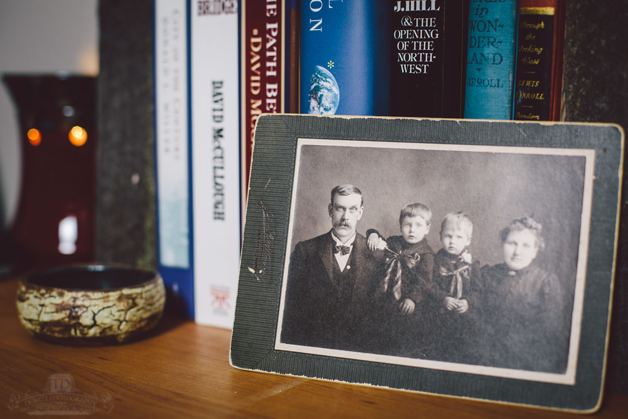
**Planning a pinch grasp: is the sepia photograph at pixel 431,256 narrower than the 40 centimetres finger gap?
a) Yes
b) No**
a)

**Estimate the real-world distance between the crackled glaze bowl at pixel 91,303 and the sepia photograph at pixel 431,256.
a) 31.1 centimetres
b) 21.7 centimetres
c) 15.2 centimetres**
b)

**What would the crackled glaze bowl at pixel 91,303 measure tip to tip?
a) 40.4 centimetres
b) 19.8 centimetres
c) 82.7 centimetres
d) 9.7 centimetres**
d)

